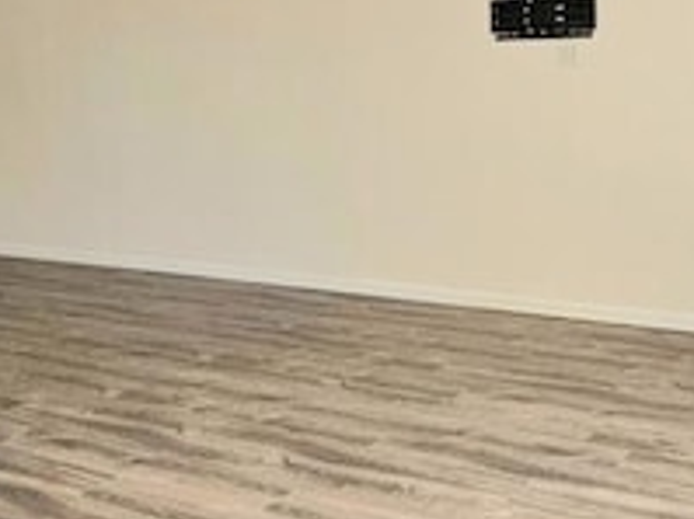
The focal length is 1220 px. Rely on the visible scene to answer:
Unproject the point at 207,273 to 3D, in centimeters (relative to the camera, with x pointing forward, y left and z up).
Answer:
(768, 89, -8)

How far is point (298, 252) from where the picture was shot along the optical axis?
7.30 meters

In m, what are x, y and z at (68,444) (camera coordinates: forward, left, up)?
(4.53, 1.04, -0.69)

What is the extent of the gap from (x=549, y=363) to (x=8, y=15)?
186 inches

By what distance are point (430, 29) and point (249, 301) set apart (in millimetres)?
1829

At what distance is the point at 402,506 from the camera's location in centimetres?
390

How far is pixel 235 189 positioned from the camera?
24.5 feet

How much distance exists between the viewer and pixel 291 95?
7.12m

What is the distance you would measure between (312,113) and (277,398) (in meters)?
2.44

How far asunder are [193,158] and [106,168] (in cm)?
75

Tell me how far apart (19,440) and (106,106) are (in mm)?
3752

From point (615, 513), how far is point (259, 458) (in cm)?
124

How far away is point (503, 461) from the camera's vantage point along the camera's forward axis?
4305 mm

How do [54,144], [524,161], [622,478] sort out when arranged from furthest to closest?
[54,144]
[524,161]
[622,478]

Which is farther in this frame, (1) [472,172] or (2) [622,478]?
(1) [472,172]

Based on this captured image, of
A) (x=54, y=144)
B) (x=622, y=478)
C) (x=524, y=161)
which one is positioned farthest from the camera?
(x=54, y=144)

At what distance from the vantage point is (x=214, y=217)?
299 inches

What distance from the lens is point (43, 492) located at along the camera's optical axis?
4.04 m

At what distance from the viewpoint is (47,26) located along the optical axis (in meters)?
8.05

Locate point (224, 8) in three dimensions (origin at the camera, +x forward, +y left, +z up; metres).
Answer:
(7.27, 0.74, 1.52)

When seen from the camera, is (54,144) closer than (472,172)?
No

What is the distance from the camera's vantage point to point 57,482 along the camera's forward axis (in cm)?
414
